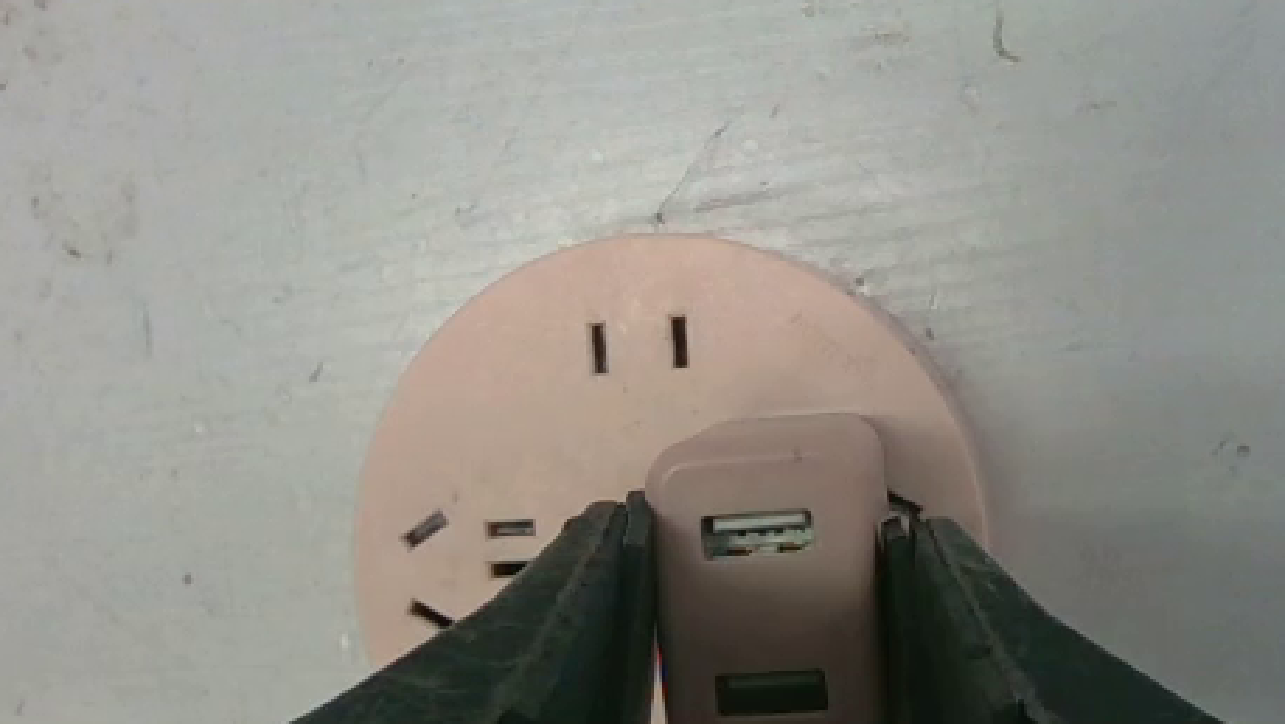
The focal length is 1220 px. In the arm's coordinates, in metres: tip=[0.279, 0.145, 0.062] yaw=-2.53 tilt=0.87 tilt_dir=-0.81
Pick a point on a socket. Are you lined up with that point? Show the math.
Socket: pixel (641, 340)
Spot straight below the gripper: (768, 531)
Error right in the image ≈ -0.026 m
Error up in the image ≈ 0.024 m
Image right, in the arm's axes = (cos(yaw), sin(yaw)) = (cos(-2.53), sin(-2.53)) = (-0.819, -0.574)
Image up, in the arm's axes = (-sin(yaw), cos(yaw)) = (0.574, -0.819)
Move = error right × image right + error up × image up = -0.026 × (-0.819, -0.574) + 0.024 × (0.574, -0.819) = (0.035, -0.005) m
Goal = tip + move = (0.279, 0.145) + (0.035, -0.005) = (0.314, 0.140) m
Length of the move = √(0.035² + (-0.005)²) = 0.035 m
Lined up (within 0.02 m)? 0.035 ≥ 0.02, so no
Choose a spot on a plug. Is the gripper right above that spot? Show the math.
Plug: pixel (764, 489)
Spot straight below the gripper: (768, 531)
Error right in the image ≈ 0.002 m
Error up in the image ≈ 0.007 m
Image right, in the arm's axes = (cos(yaw), sin(yaw)) = (cos(-2.53), sin(-2.53)) = (-0.819, -0.574)
Image up, in the arm's axes = (-sin(yaw), cos(yaw)) = (0.574, -0.819)
Move = error right × image right + error up × image up = 0.002 × (-0.819, -0.574) + 0.007 × (0.574, -0.819) = (0.002, -0.007) m
Goal = tip + move = (0.279, 0.145) + (0.002, -0.007) = (0.281, 0.138) m
Length of the move = √(0.002² + (-0.007)²) = 0.007 m
Lined up (within 0.02 m)? 0.007 < 0.02, so yes
